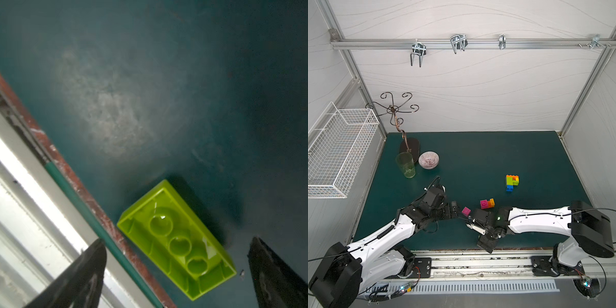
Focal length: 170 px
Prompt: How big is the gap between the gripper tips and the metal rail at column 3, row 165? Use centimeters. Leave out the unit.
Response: 10.6

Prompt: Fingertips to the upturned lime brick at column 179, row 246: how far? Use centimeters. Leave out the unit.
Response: 0.4

